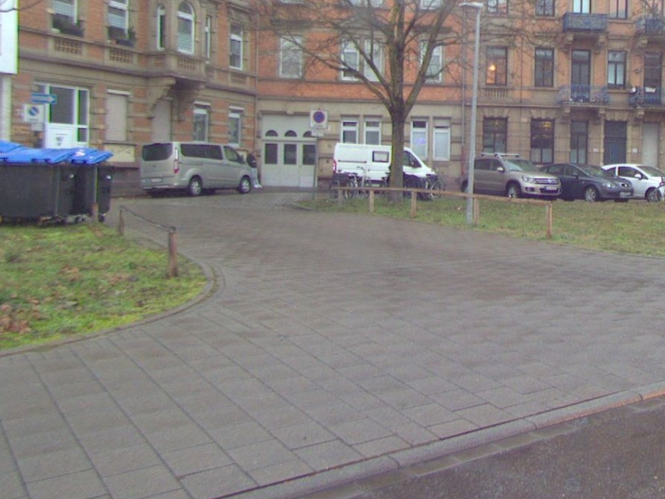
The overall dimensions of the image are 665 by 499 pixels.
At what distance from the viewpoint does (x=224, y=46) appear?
116 ft

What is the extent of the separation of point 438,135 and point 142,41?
14.6 metres

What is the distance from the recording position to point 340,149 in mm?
33569

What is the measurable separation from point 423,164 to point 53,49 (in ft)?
49.7

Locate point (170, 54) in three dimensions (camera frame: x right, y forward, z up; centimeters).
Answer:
(-634, 3072, 753)

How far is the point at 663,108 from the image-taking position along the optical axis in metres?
36.2

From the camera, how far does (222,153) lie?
2970cm

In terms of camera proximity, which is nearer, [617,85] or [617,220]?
[617,220]

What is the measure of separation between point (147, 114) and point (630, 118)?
23.3 metres

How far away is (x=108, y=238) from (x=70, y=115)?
17313 millimetres

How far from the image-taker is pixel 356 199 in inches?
950

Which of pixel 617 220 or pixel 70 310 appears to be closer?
pixel 70 310

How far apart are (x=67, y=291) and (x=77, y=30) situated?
2246 cm

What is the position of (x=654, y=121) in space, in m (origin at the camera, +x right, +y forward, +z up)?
(16.83, 36.57, 6.41)

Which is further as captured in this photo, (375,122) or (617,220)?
(375,122)

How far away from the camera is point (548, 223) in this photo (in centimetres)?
1547

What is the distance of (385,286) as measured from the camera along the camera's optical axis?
8.53m

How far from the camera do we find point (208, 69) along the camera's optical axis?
34.7 metres

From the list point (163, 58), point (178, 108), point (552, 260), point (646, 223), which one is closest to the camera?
point (552, 260)

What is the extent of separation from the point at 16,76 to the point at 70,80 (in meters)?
2.09

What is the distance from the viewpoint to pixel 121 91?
100.0 feet

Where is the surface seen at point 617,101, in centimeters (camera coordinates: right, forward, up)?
(1468, 3634, 729)

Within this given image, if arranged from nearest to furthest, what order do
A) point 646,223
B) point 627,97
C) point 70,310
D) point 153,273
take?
point 70,310 → point 153,273 → point 646,223 → point 627,97
